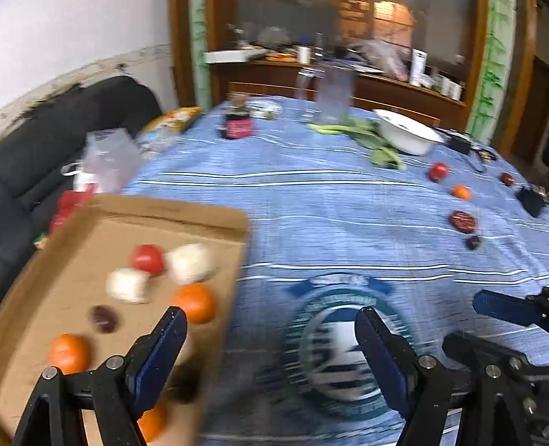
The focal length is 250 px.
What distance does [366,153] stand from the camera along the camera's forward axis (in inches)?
17.07

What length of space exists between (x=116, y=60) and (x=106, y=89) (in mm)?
322

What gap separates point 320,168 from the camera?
1.115 ft

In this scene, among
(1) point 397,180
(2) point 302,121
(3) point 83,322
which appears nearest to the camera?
(3) point 83,322

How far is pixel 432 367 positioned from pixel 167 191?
13.46 inches

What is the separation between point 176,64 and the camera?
1161 millimetres

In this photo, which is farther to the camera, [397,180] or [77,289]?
[397,180]

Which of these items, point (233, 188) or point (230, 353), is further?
point (233, 188)

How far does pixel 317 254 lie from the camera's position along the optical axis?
0.825 ft

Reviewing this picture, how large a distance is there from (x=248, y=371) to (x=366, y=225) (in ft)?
0.685

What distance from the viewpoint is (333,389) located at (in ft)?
0.495

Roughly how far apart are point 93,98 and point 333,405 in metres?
1.264

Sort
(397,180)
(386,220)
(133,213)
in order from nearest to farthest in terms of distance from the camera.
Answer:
(133,213)
(386,220)
(397,180)

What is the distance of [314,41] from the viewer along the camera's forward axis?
92.4 cm

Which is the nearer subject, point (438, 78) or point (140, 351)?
point (140, 351)

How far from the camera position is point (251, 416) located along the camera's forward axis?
135 mm

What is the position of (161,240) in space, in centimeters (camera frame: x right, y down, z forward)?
(-12.1, 1.7, 25.2)

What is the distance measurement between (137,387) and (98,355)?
13.8cm

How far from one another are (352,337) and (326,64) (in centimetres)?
47.3

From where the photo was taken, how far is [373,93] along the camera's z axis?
34.43 inches

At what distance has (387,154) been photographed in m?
0.430

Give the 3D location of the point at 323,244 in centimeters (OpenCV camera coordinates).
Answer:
(5.2, 2.2, 26.3)

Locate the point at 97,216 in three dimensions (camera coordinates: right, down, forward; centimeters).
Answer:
(-21.9, -1.2, 25.8)
